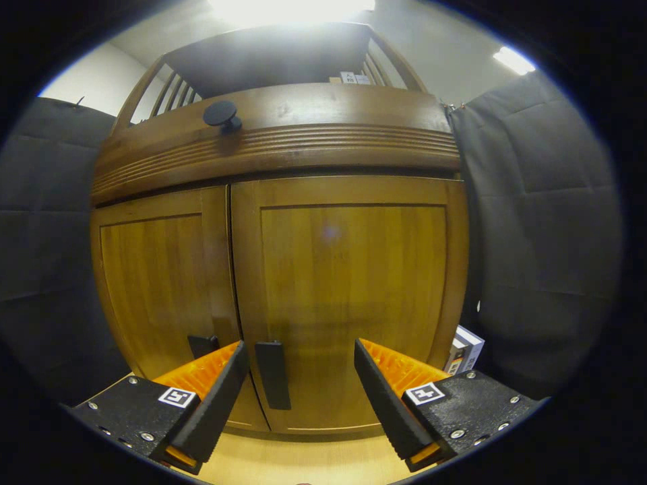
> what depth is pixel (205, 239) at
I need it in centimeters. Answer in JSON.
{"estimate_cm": 20.5}
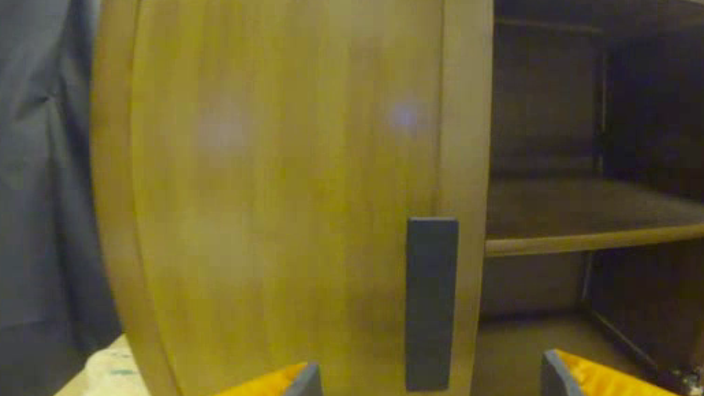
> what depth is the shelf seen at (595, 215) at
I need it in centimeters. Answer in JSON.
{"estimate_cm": 36.3}
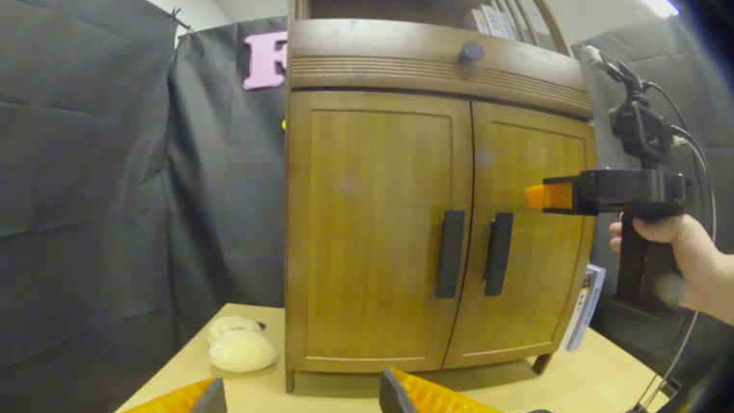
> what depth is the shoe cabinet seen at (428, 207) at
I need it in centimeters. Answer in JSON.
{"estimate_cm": 46.1}
